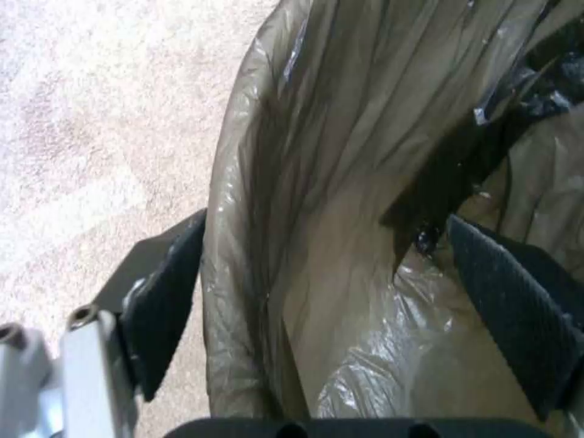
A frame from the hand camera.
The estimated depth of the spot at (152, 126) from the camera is 15 in.
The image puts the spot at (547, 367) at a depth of 3 in.
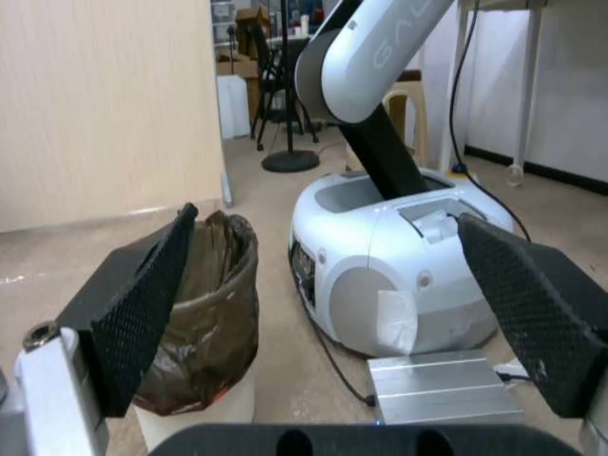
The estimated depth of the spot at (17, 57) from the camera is 49 in.
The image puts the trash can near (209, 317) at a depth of 17 in.
